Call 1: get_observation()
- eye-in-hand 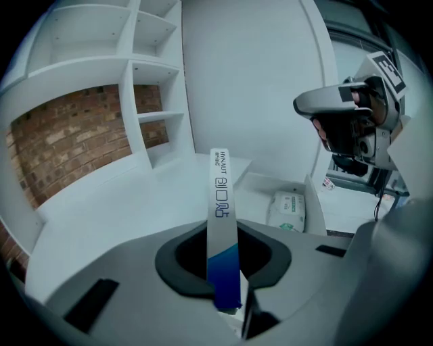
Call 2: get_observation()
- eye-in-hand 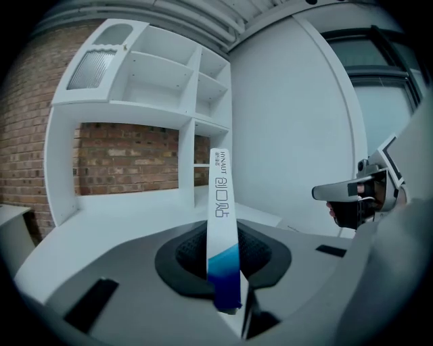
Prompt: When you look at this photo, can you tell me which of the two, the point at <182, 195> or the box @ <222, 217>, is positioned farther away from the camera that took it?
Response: the point at <182, 195>

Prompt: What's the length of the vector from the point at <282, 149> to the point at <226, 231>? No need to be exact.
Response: 84cm

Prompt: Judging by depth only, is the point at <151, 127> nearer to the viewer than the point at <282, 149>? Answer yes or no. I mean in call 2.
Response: yes

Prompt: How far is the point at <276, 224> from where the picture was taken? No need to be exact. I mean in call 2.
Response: 39cm

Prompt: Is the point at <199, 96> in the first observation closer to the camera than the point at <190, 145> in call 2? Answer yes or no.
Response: no

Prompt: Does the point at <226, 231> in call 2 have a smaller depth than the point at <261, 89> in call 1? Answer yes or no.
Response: yes

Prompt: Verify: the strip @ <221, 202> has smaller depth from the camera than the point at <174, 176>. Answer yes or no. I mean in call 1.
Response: yes

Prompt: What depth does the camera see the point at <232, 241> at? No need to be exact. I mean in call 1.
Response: 7cm

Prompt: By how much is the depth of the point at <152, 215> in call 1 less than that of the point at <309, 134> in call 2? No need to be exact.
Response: 33cm

